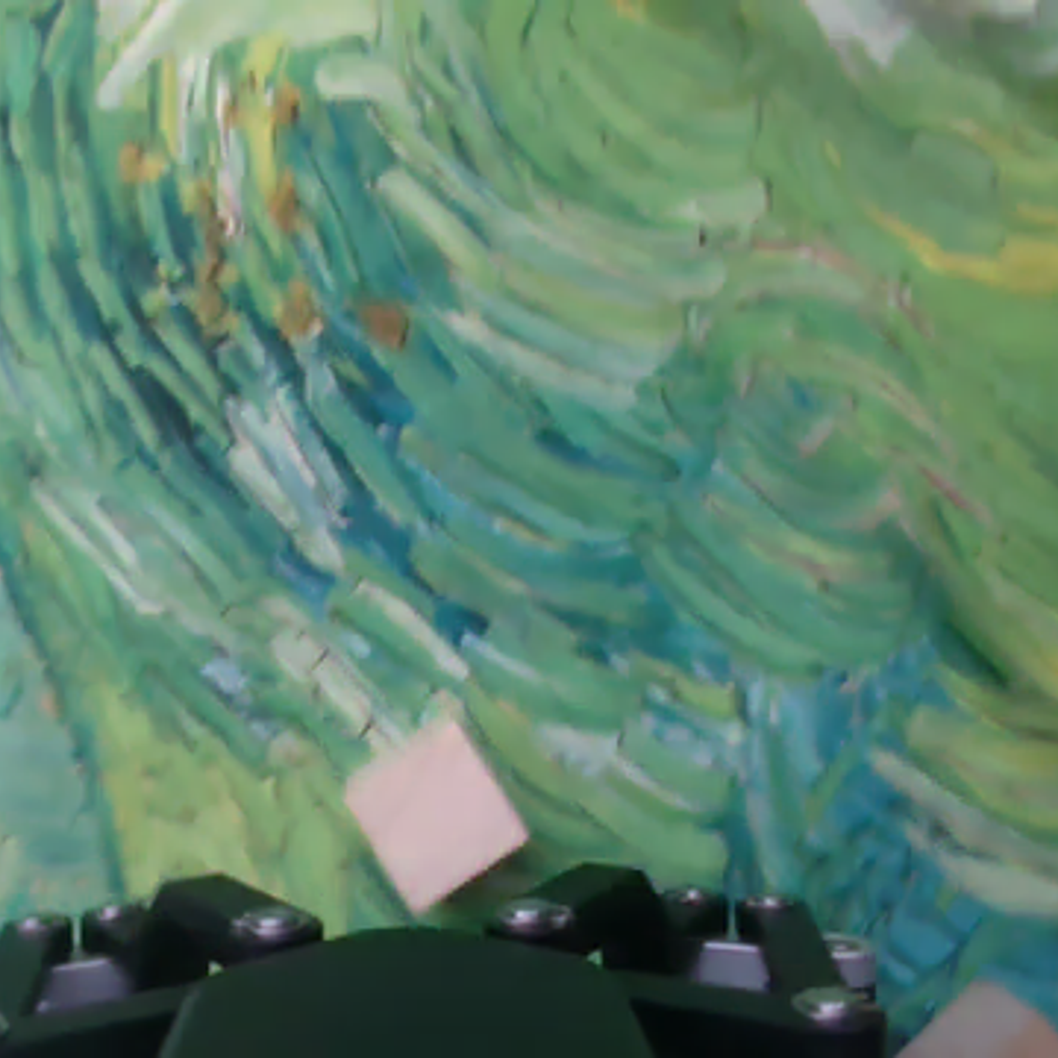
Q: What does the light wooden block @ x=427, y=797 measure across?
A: Something like 30 millimeters.
